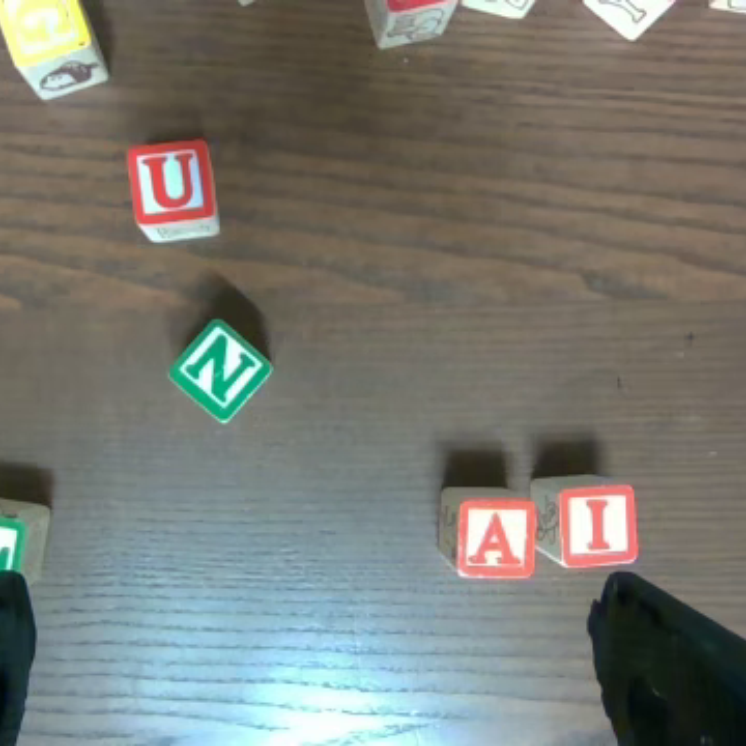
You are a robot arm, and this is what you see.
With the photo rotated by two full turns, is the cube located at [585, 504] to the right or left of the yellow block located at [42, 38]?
right
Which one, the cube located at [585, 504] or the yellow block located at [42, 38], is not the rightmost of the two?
the yellow block
